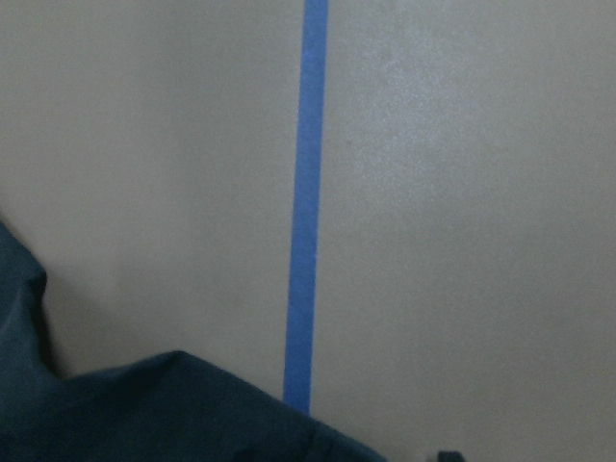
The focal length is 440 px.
measured depth of the sleeve cloth at (143, 414) - 6.4 in.
depth reading for the spot at (382, 99) - 7.1 in.
3D distance between the sleeve cloth at (143, 414) and the spot at (138, 178) - 3.6 in.
depth at the spot at (475, 243) - 6.6 in.
point-to-point distance the spot at (382, 99)–the spot at (126, 333) - 5.4 in.
range to the spot at (62, 294) - 6.9 in.
the spot at (51, 418) depth from viewpoint - 6.3 in.
